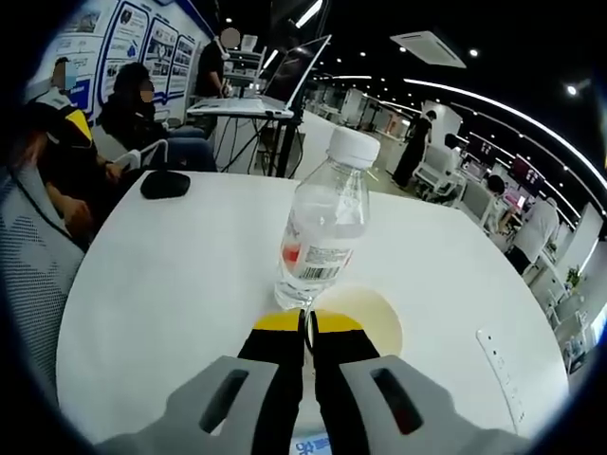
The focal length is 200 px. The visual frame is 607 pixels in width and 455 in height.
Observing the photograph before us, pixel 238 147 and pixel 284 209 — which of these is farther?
pixel 238 147

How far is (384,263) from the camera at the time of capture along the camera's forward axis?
1.005ft

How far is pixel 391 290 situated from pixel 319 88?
20.206 feet

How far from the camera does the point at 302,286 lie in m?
0.169

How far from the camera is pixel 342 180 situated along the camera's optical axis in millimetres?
130

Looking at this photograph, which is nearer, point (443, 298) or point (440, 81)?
point (443, 298)

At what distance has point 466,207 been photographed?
65.63 inches

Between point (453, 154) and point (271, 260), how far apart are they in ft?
9.559

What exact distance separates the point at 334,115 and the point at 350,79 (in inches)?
50.37

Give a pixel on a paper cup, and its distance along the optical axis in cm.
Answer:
(365,318), 12.2 cm

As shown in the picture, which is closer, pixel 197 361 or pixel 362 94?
pixel 197 361

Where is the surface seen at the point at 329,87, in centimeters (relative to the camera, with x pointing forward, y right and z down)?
(486.6, 64.0, -396.3)

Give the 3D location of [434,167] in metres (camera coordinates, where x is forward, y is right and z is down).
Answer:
(2.349, 1.799, -0.794)

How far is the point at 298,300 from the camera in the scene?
185mm

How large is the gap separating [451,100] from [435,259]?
620.6 cm

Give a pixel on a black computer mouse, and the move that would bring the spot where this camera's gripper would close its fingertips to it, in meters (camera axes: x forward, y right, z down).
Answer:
[164,184], offset (0.154, -0.262, -0.124)

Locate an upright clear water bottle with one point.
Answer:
(322, 232)

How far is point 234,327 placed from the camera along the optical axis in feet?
0.542

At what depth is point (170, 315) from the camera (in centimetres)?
14.8

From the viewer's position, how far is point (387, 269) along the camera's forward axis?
0.294 metres

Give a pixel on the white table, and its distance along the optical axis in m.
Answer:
(171, 275), 0.184 m
